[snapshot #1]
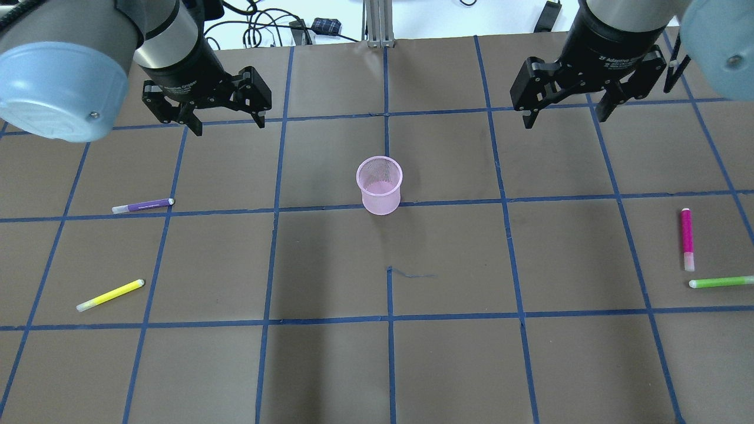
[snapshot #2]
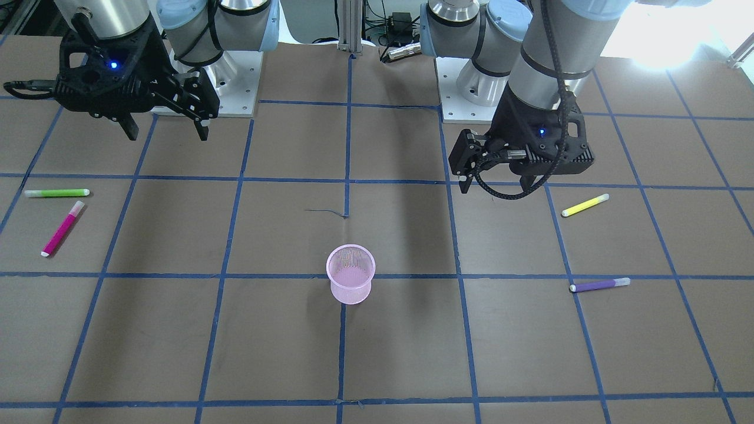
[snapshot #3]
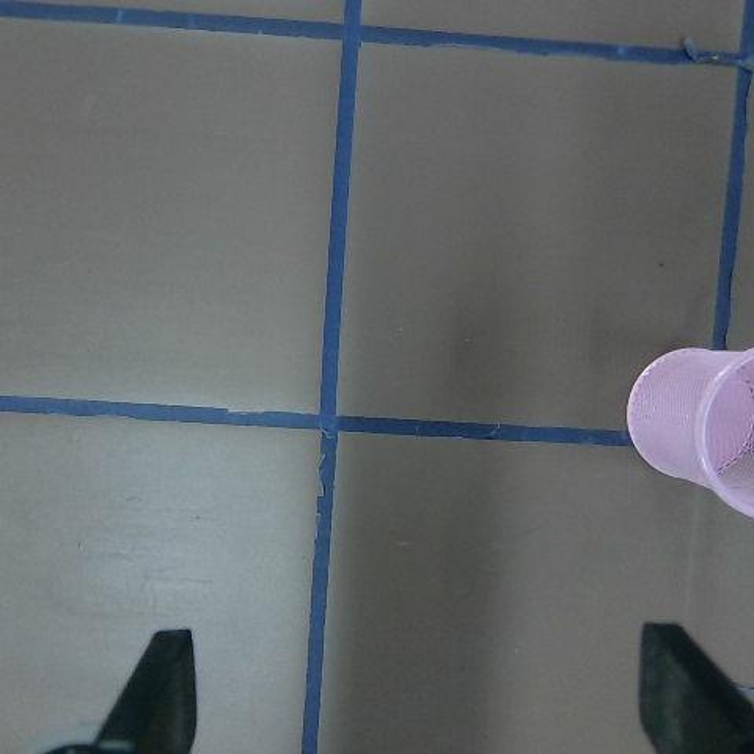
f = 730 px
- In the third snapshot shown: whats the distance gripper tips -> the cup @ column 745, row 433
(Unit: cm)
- Around 38.2 centimeters.
